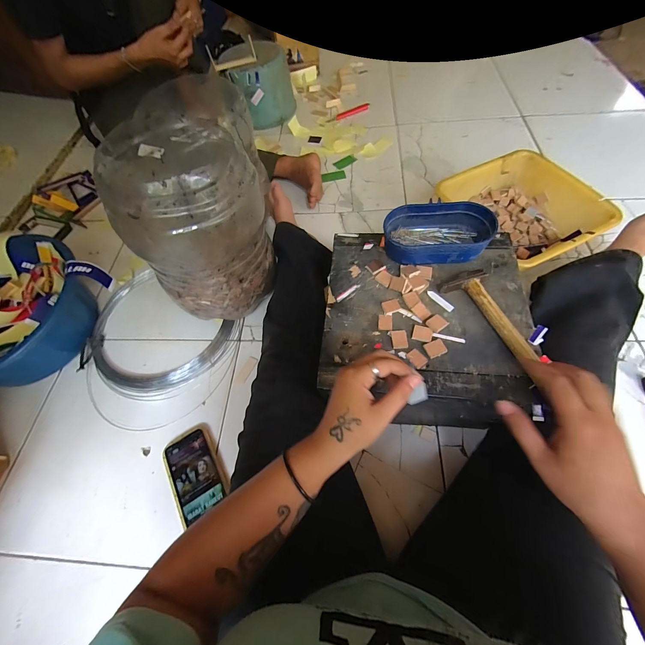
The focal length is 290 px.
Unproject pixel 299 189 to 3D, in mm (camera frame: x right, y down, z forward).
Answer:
(-69, -398, 866)

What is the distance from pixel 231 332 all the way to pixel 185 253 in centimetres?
24.9

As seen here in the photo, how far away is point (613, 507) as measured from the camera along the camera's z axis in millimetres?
217

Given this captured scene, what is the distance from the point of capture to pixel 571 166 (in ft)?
2.910

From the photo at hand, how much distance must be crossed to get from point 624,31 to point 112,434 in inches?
108.13

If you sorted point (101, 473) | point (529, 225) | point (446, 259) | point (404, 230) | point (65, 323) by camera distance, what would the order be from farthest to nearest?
point (529, 225) → point (65, 323) → point (101, 473) → point (404, 230) → point (446, 259)

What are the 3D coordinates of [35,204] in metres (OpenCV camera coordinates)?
(-0.888, -0.366, 0.892)

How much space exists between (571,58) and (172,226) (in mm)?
1608

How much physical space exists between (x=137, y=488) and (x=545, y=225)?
996mm

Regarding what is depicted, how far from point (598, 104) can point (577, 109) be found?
0.070 metres

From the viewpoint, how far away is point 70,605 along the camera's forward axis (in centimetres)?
44.3

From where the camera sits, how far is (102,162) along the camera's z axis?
439 millimetres

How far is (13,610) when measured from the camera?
1.443 feet

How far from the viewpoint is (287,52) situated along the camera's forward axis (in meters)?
1.102

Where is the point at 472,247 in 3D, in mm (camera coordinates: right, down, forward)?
(210, -105, 404)

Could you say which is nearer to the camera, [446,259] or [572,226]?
[446,259]

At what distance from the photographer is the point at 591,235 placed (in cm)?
53.8

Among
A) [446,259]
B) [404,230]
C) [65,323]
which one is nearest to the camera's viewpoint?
[446,259]

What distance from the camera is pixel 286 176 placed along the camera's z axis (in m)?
0.869

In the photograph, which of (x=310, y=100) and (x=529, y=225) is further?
(x=310, y=100)

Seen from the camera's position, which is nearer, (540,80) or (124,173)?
(124,173)

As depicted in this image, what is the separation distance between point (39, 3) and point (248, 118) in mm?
677

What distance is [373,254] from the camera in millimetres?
466
